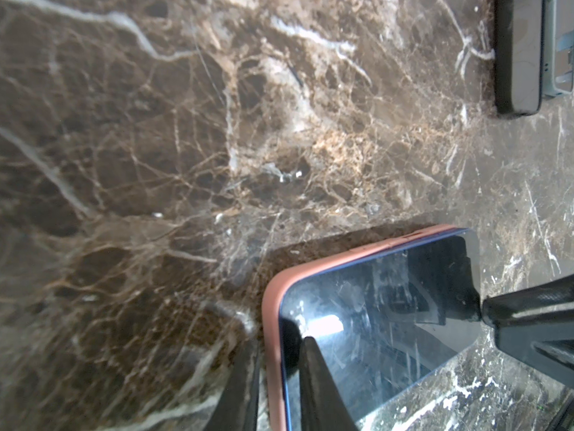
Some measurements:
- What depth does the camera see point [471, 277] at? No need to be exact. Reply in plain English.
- Close to 160 millimetres.
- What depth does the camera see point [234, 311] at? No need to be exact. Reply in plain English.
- Close to 94 millimetres.
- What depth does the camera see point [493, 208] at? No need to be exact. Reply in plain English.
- Close to 214 millimetres.
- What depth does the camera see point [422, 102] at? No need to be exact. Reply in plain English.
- Close to 154 millimetres.
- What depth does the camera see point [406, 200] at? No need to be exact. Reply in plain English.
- Close to 150 millimetres.
